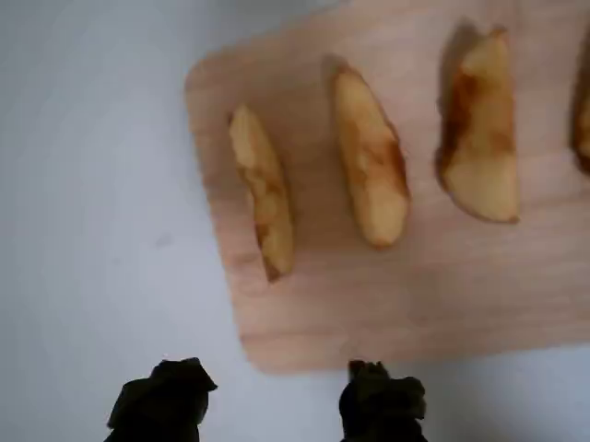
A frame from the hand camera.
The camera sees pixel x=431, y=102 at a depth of 5.6 inches.
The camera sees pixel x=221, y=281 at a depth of 6.9 inches.
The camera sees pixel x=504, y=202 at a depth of 4.8 inches.
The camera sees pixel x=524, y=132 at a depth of 5.2 inches.
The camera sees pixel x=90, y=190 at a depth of 7.9 inches.
